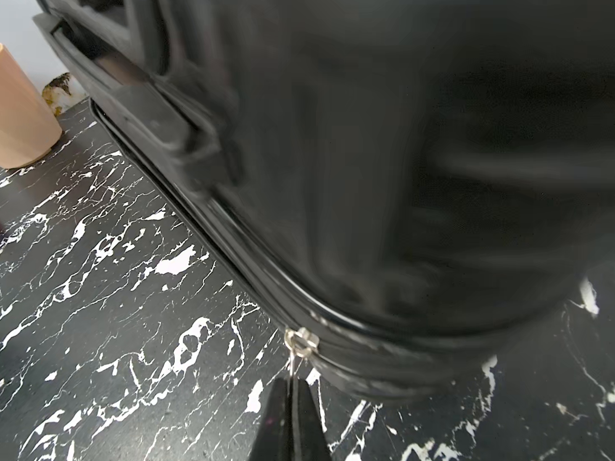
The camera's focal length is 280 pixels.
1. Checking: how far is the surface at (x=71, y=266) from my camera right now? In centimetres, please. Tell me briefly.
The camera sees the surface at (x=71, y=266) at a depth of 29.2 cm.
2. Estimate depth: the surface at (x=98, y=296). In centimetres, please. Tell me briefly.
The surface at (x=98, y=296) sits 26.4 cm from the camera.
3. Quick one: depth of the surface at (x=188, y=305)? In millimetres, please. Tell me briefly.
The range from the camera to the surface at (x=188, y=305) is 245 mm.
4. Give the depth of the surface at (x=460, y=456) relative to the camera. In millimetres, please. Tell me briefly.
The surface at (x=460, y=456) is at a depth of 166 mm.
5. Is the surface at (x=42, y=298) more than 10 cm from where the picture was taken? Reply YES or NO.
YES
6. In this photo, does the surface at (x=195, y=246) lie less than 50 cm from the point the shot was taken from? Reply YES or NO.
YES
